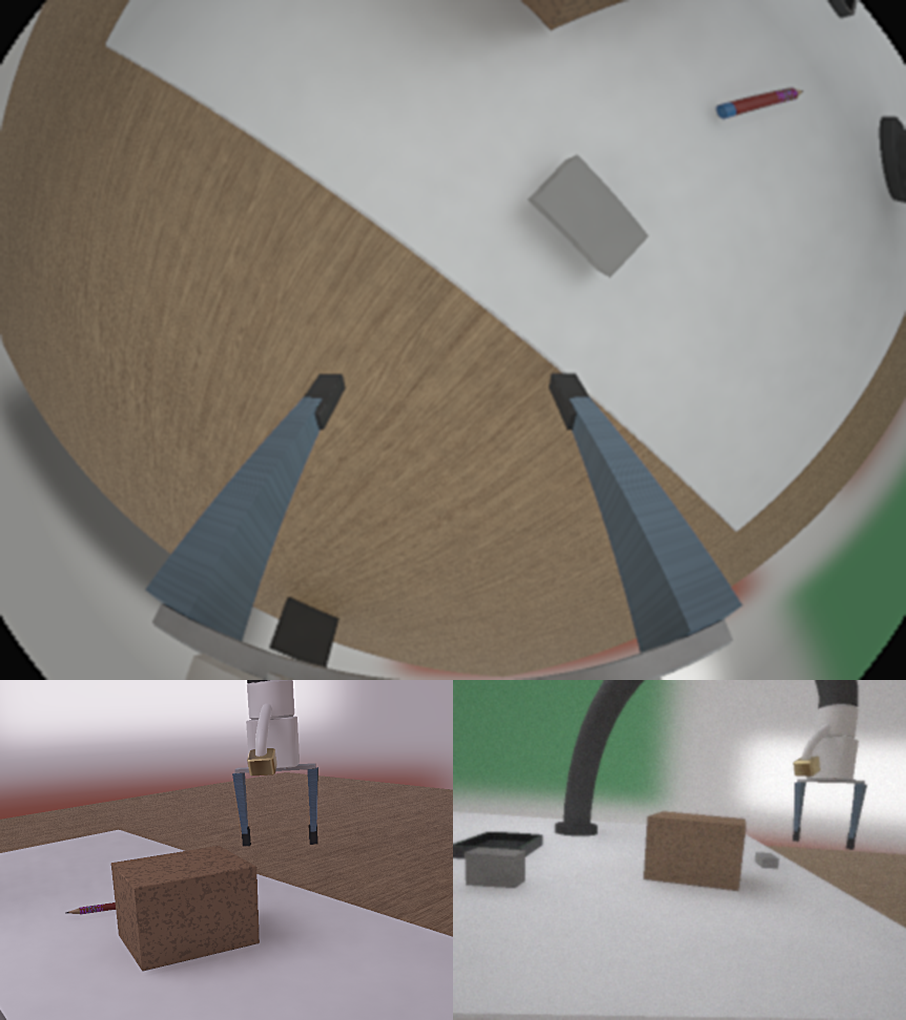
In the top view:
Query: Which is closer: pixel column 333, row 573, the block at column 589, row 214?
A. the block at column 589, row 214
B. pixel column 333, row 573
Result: A
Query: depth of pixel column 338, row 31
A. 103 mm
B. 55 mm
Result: A
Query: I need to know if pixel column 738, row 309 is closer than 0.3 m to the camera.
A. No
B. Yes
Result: B
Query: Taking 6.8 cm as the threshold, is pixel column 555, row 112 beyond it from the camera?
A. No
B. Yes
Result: B
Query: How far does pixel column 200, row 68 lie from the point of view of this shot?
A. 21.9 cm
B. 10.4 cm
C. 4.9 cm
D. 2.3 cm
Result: B
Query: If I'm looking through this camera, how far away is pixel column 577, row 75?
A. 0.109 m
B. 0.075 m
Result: A
